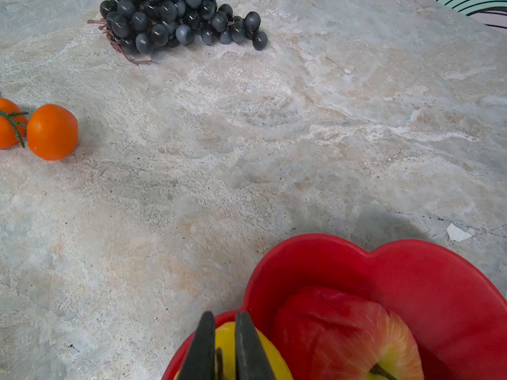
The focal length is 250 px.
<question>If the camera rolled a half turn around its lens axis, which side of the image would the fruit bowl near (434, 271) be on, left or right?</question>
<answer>left</answer>
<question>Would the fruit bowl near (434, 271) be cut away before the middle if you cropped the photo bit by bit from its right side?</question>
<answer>yes</answer>
